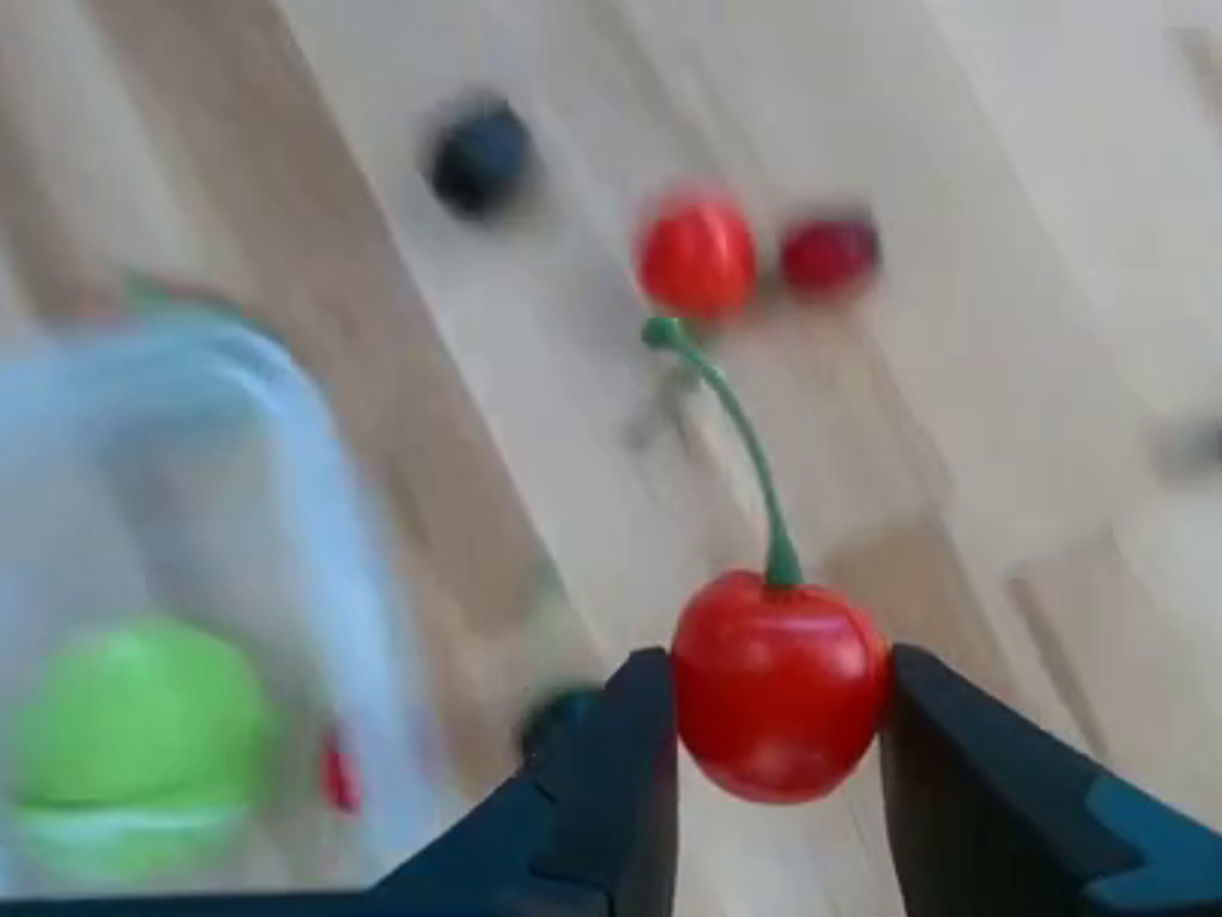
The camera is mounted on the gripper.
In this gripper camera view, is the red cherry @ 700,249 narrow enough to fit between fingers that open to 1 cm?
Nope.
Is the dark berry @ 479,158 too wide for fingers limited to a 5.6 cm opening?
Nope.
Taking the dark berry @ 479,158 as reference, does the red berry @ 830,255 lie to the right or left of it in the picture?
right
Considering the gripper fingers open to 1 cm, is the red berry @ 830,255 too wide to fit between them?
Yep.
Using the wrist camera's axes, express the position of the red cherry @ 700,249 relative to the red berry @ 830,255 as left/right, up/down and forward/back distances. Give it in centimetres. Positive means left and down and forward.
2.8, 0.0, -0.3
